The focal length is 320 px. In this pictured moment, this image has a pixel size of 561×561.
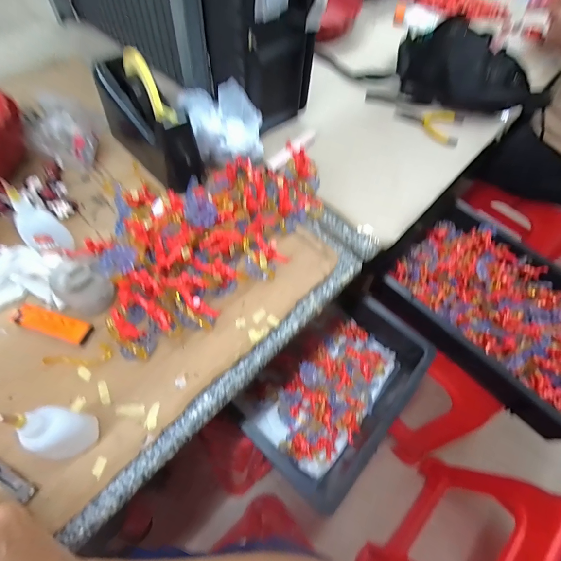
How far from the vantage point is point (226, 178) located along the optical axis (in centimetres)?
43.5

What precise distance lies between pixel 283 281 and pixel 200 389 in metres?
0.15

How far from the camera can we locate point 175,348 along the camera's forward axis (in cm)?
33.9

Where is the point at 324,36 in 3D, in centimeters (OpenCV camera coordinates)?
(9.8, -54.5, 71.9)

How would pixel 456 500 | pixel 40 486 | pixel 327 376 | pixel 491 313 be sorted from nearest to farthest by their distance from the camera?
pixel 40 486
pixel 327 376
pixel 491 313
pixel 456 500

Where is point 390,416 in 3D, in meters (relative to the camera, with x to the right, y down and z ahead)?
(0.168, 0.208, 0.493)

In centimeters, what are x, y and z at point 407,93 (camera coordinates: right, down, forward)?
(25.4, -37.5, 64.5)

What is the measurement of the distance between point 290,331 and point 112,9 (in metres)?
0.86

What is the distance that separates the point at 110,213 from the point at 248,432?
359 millimetres

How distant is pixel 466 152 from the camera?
55.9cm

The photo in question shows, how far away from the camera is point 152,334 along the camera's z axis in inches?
13.46

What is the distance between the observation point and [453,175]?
52.3 centimetres

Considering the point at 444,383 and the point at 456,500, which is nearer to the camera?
the point at 444,383

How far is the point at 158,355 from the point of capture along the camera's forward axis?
336mm

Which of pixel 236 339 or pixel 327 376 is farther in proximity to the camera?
pixel 327 376

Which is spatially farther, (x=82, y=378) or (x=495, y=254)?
(x=495, y=254)

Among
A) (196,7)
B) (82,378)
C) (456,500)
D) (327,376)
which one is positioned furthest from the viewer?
(456,500)

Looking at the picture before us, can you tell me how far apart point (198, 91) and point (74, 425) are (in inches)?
18.73

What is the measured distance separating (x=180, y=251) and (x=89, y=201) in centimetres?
19.7

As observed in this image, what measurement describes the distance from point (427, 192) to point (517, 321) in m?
0.33

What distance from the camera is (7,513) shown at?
22.6cm

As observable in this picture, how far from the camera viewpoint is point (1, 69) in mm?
629

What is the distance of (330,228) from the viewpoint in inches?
18.03
